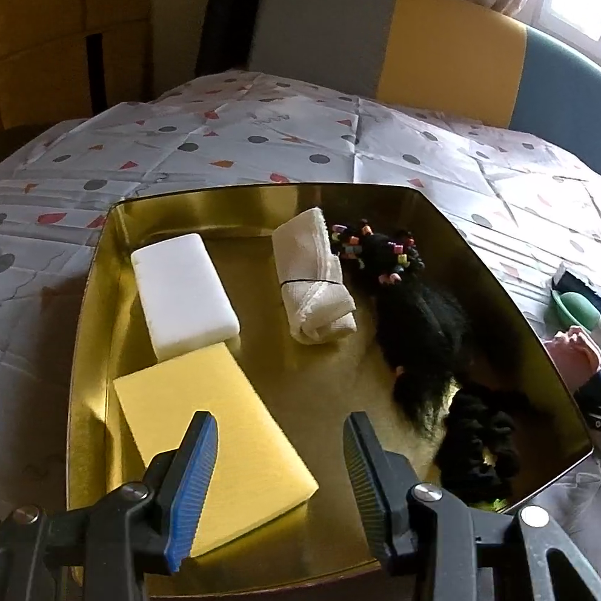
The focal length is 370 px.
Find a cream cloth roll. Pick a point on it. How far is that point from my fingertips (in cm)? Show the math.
Where the fingertips would meet: pixel (279, 418), depth ≈ 13.1 cm
Cream cloth roll: pixel (315, 286), depth ≈ 24.8 cm
Forward = object depth - fingertip depth = 24.8 - 13.1 = 11.7 cm
Right of the fingertips ≈ 2.4 cm
Down from the fingertips ≈ -5.8 cm
Distance = √(forward² + right² + down²) = √(11.7² + 2.4² + (-5.8)²) = 13.3 cm
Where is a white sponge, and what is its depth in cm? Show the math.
Position in the image: (185, 295)
Edges: (143, 312), (224, 289)
Span in pixels = √((224 - 143)² + (312 - 289)²) = 84 px
Real span ≈ 5.7 cm
Depth = focal length · real span / span in pixels = 370 · 5.7 / 84 = 25.1 cm
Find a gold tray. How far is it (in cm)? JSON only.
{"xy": [94, 323], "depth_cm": 21.1}
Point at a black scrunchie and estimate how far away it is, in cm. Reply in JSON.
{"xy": [476, 444], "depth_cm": 18.7}
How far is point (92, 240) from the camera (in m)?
0.318
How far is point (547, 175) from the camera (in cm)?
55.8
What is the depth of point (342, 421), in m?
0.218
